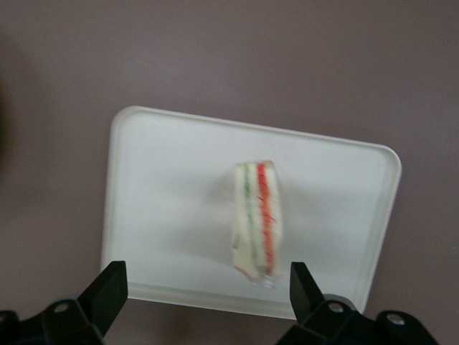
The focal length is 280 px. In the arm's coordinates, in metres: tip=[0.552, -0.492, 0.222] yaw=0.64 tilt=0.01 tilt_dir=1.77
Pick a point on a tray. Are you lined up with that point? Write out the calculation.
Tray: pixel (165, 187)
Going straight down, the gripper lands at: (220, 190)
Error right in the picture ≈ -0.074 m
Error up in the picture ≈ 0.006 m
Picture right, in the arm's axes = (cos(yaw), sin(yaw)) = (cos(0.64), sin(0.64)) = (0.802, 0.597)
Picture up, in the arm's axes = (-sin(yaw), cos(yaw)) = (-0.597, 0.802)
Move = error right × picture right + error up × picture up = -0.074 × (0.802, 0.597) + 0.006 × (-0.597, 0.802) = (-0.063, -0.039) m
New position = tip + move = (0.552, -0.492) + (-0.063, -0.039) = (0.489, -0.531) m
Length of the move = √((-0.063)² + (-0.039)²) = 0.074 m
Lined up (within 0.02 m)? 0.074 ≥ 0.02, so no
